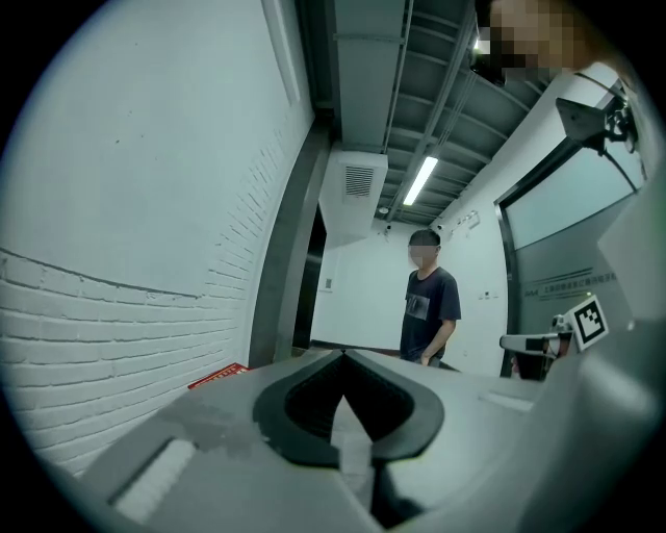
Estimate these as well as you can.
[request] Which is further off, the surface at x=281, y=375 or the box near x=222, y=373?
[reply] the box near x=222, y=373
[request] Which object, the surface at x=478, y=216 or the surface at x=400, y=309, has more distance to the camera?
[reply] the surface at x=400, y=309
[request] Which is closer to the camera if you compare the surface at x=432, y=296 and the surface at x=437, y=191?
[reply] the surface at x=432, y=296
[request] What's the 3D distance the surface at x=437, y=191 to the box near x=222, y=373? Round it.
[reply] 13 feet
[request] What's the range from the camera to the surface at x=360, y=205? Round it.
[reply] 8 feet
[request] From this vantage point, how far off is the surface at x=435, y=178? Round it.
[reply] 8 feet
